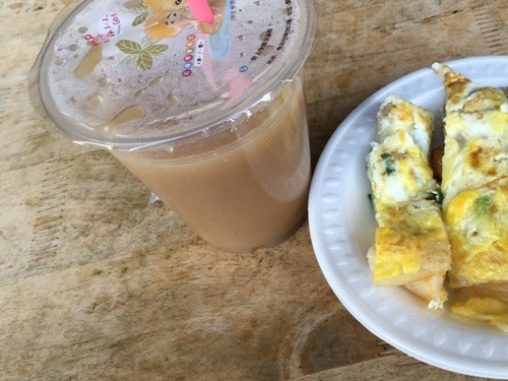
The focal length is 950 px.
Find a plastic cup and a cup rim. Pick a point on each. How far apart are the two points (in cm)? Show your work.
Plastic cup: at (193, 92), depth ≈ 32.6 cm
Cup rim: at (199, 129), depth ≈ 31.5 cm
Gap in the image plane ≈ 1.3 cm
Depth gap = 32.6 - 31.5 = 1.1 cm
Distance = √(gap in the image plane² + depth gap²) = √(1.3² + 1.1²) = 1.7 cm
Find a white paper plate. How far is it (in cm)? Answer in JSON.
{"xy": [452, 331], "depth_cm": 32.5}
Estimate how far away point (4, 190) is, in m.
0.424
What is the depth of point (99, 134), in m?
0.319
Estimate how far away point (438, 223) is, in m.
0.349
